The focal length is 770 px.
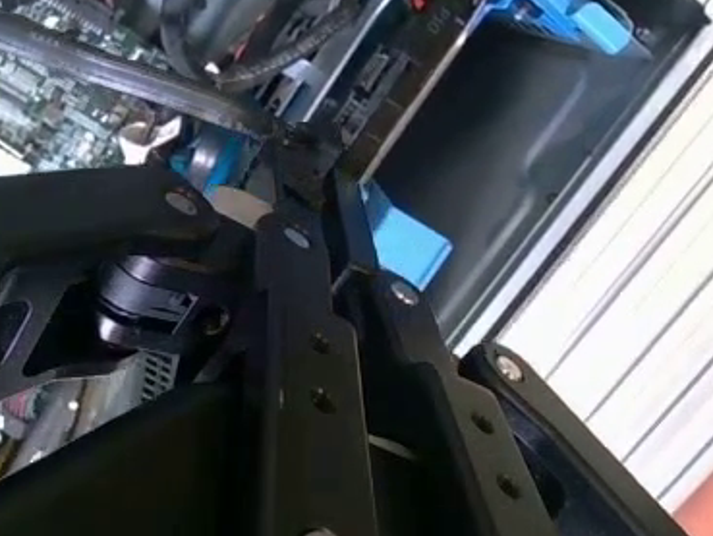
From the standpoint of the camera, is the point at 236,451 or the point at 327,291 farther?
the point at 327,291

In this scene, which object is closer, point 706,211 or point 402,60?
point 402,60

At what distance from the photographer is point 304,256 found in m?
0.113

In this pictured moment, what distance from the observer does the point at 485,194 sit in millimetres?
251

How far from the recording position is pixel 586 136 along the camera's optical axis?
22.2 centimetres

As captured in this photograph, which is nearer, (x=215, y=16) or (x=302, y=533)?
(x=302, y=533)

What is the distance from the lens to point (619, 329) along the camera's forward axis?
0.431 m

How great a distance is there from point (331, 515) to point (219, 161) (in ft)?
0.565

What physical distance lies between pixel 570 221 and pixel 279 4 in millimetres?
114

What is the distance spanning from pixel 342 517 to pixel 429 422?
0.99 inches

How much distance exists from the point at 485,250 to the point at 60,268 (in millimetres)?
162

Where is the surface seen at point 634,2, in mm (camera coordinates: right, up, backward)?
(72, 69, -204)

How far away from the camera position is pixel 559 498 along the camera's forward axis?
10.6cm

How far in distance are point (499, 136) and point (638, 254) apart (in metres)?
0.184

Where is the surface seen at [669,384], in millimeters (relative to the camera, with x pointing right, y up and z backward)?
(174, -64, -451)

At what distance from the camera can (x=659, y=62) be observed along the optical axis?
0.207 metres

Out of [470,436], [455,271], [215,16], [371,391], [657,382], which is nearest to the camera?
[470,436]

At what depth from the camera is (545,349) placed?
42.7cm

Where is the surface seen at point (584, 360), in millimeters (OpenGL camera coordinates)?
(123, -50, -435)

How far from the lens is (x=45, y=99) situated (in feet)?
1.006

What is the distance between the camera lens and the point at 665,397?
455 mm

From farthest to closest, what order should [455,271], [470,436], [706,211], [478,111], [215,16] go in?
[706,211]
[215,16]
[478,111]
[455,271]
[470,436]

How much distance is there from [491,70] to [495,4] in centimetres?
6.5
